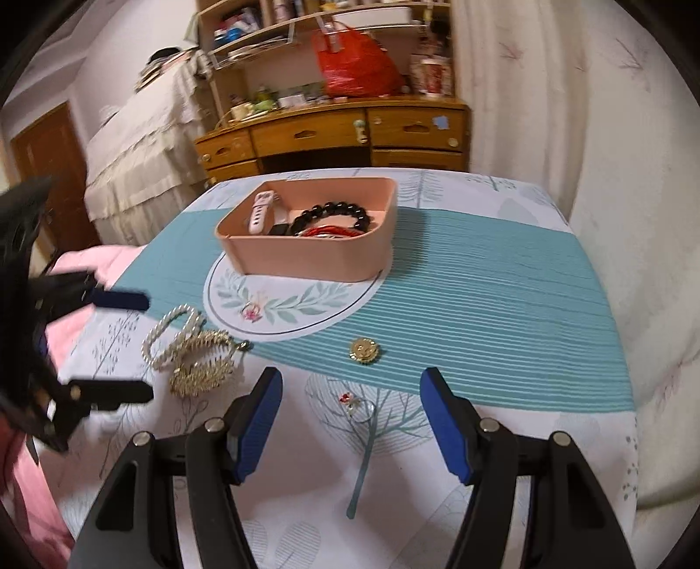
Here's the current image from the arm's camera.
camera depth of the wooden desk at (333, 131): 33.2in
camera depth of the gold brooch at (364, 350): 7.1in
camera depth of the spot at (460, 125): 27.8in
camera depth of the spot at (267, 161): 40.1in
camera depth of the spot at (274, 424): 6.2in
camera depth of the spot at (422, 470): 5.0in
